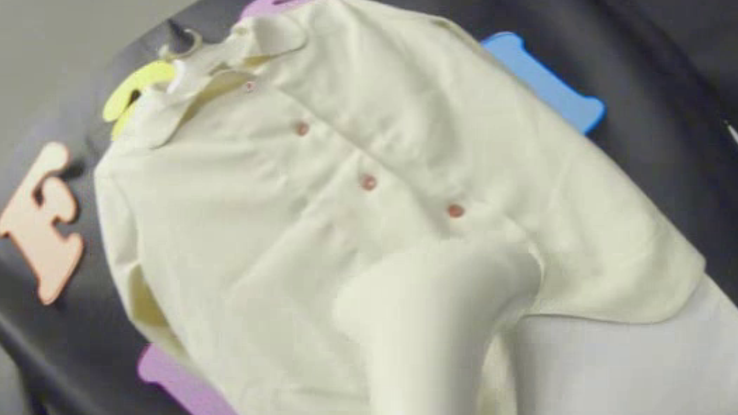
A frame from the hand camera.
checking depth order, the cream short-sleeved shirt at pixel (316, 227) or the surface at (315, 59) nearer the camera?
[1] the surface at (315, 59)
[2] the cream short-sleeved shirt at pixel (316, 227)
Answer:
2
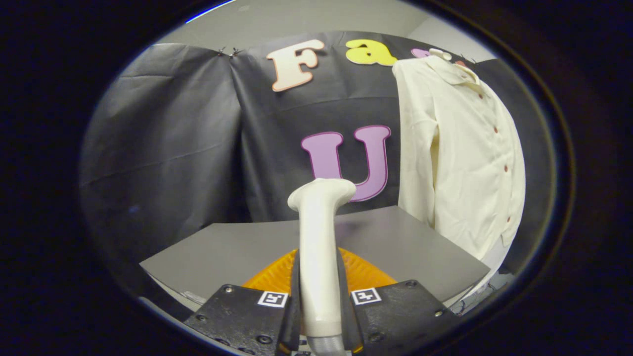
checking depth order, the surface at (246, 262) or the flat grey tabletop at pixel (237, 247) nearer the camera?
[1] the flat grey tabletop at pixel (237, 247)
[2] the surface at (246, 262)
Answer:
2
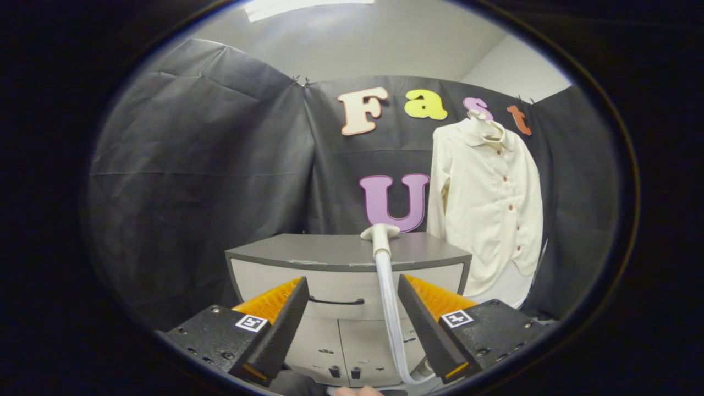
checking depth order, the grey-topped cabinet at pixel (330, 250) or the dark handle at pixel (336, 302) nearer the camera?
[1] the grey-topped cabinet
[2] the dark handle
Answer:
2
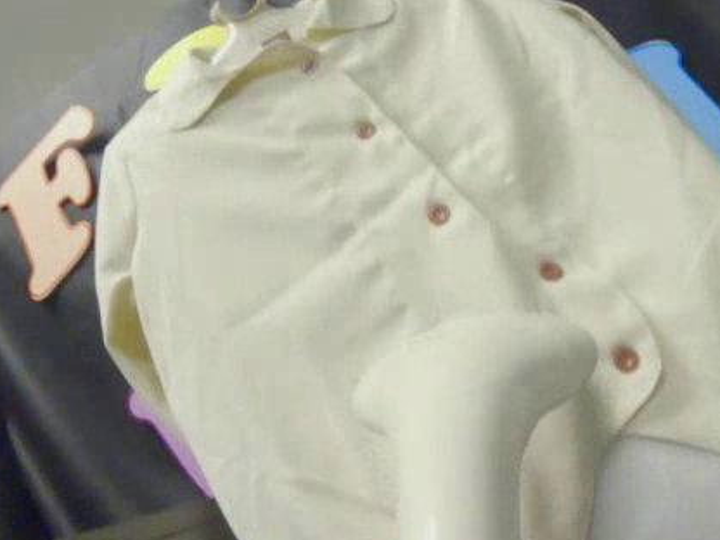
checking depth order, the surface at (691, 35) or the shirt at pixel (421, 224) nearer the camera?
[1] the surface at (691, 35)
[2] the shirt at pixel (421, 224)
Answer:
2
